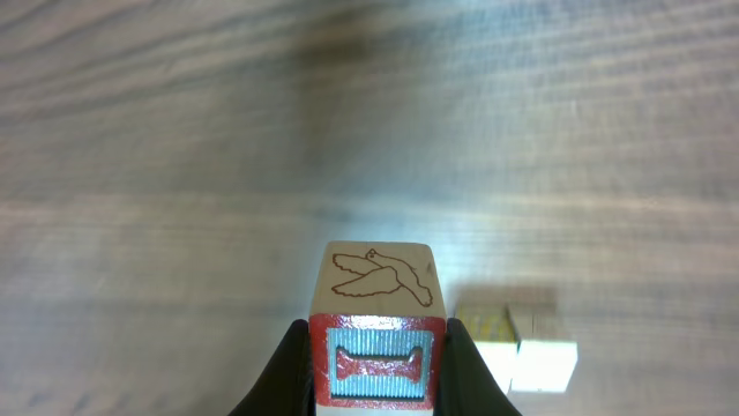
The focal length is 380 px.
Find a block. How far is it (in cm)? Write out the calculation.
Pixel: (378, 313)
Opposite edges: (310, 328), (445, 328)
Apparent span = 445 - 310 = 135 px
Actual span ≈ 2.8 cm
Distance from the camera = focal length * actual span / apparent span = 380 * 2.8 / 135 = 7.9 cm
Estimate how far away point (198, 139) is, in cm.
18.4
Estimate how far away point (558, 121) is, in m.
0.172
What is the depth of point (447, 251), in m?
0.207
